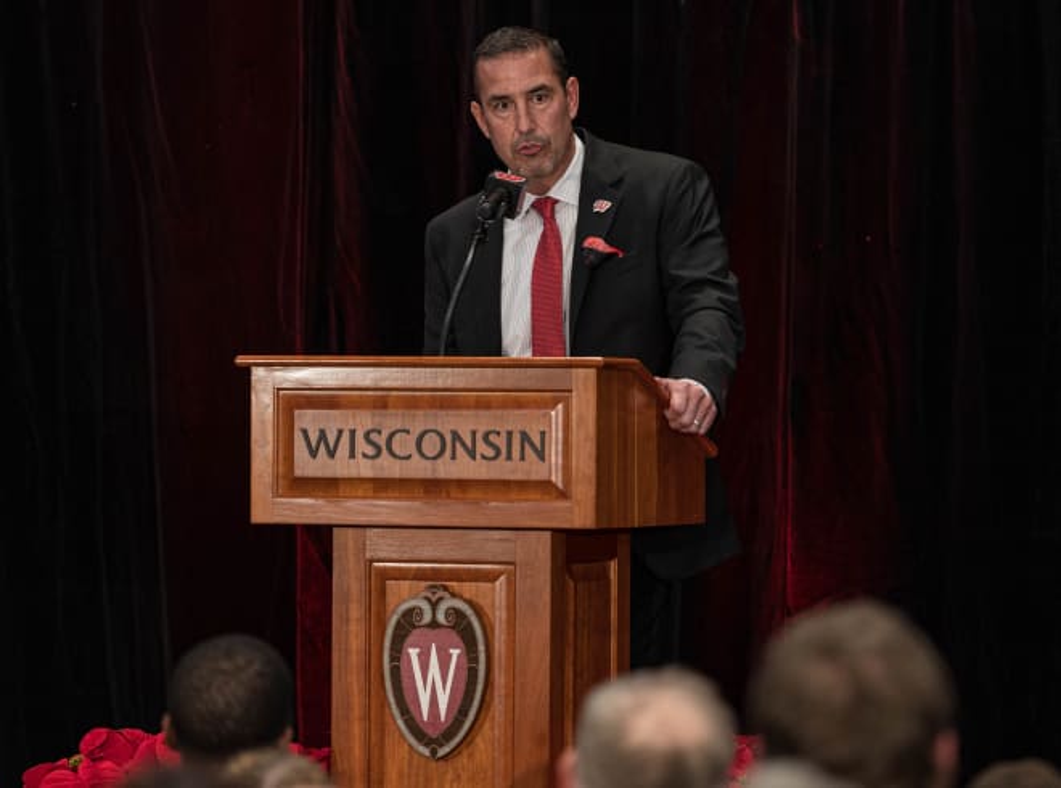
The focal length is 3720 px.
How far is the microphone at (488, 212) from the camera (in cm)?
639.5
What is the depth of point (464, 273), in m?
6.219
